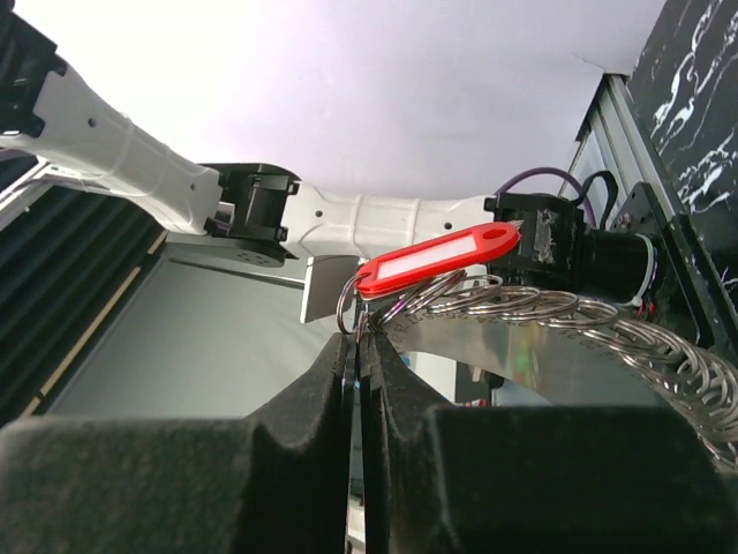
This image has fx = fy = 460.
Operator: Using depth, how far is the spot at pixel (432,134) from the spot at pixel (363,182)? Reply in plain English.
Robot: Roughly 5.9 inches in a straight line.
Operator: between the spot at pixel (235,320) and the coil at (611,323) which is further from camera
Reply in plain English. Write can't see it for anything that's not in the picture.
Robot: The spot at pixel (235,320) sits farther back.
Operator: quick q: the spot at pixel (547,492) under 0.76 inches from the cam?
Robot: No
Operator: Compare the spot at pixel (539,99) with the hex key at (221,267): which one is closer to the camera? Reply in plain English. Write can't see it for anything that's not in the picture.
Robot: can't see it
